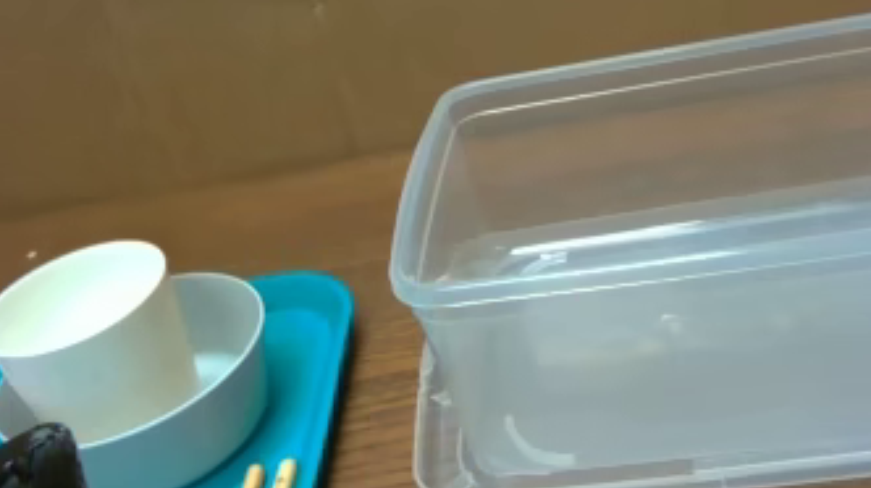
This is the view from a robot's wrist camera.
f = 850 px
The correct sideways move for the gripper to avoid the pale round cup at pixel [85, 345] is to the right.
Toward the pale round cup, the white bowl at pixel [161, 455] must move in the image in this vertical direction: up.
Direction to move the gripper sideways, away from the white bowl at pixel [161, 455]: right.
